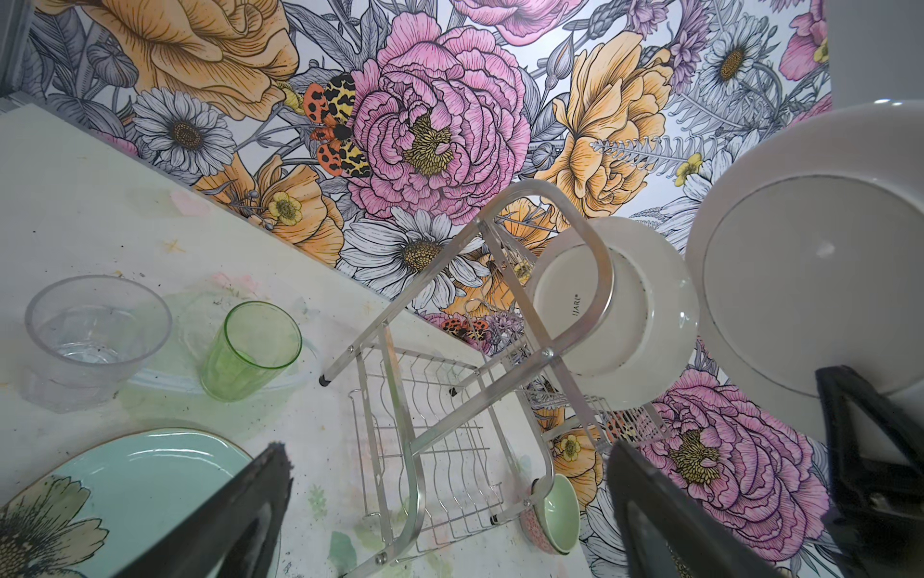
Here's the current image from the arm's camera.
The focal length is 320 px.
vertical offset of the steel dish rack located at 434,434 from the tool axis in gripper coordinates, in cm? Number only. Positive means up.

-18.5

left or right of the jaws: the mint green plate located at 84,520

left

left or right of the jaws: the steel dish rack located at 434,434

left

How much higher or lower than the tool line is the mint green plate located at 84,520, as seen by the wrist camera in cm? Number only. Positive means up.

-17.8

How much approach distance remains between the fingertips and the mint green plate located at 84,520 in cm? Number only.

8.5

